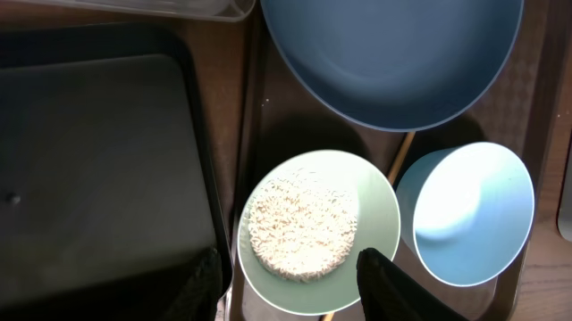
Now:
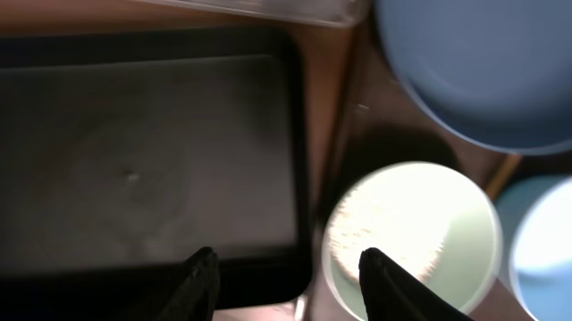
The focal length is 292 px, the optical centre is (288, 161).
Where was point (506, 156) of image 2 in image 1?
[406, 135]
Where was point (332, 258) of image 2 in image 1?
[254, 253]
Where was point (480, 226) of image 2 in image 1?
[387, 202]
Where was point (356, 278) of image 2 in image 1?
[280, 270]
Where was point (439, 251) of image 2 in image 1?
[353, 230]
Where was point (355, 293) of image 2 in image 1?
[280, 285]
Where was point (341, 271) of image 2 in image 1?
[265, 265]
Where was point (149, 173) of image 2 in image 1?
[37, 193]
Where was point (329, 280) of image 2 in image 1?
[248, 275]
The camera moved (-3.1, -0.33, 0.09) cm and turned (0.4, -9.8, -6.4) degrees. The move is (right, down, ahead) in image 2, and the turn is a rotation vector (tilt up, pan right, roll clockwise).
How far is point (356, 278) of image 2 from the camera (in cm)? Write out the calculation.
In image 1: (280, 270)
Lens distortion: small
Corrected for the turn = (280, 270) rotated by (-0.4, 9.8, 6.4) degrees = (318, 274)
Parallax in x = 318 − 356 = -38 px
Pixels from centre = 318 − 288 = 30 px
Depth = (focal length × move right − pixels from centre × move ahead) / parallax = (292 × (-3.1) − 30 × 0.09) / (-38) = (-905.2 − 2.7) / (-38) = -907.9 / (-38) = 23.9 cm
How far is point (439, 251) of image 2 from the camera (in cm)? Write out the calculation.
In image 1: (353, 230)
Lens distortion: small
Corrected for the turn = (353, 230) rotated by (-0.4, 9.8, 6.4) degrees = (399, 246)
Parallax in x = 399 − 439 = -40 px
Pixels from centre = 399 − 288 = 111 px
Depth = (focal length × move right − pixels from centre × move ahead) / parallax = (292 × (-3.1) − 111 × 0.09) / (-40) = (-905.2 − 9.99) / (-40) = -915.19 / (-40) = 22.9 cm
